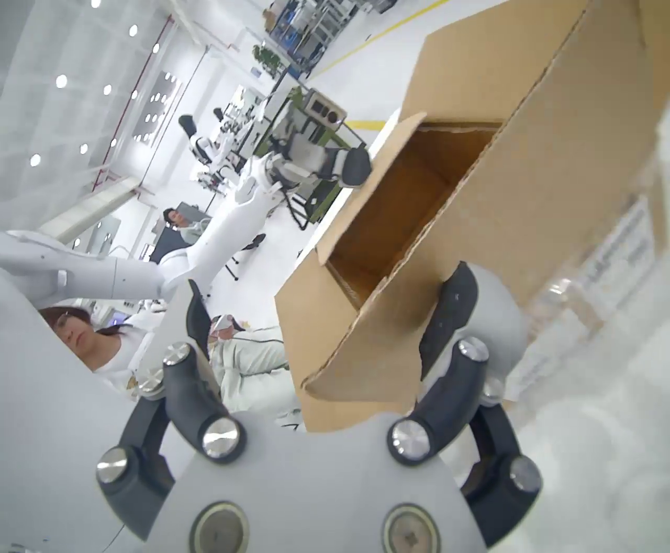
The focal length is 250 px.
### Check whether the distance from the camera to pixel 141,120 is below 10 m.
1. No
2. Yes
2

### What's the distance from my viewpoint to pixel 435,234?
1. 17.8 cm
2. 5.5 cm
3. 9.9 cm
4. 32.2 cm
3

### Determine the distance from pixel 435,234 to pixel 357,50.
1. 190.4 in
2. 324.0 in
1

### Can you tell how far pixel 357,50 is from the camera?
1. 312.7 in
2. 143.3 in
2

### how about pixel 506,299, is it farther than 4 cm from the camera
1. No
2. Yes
2

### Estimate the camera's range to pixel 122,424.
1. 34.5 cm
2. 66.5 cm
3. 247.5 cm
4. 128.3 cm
1

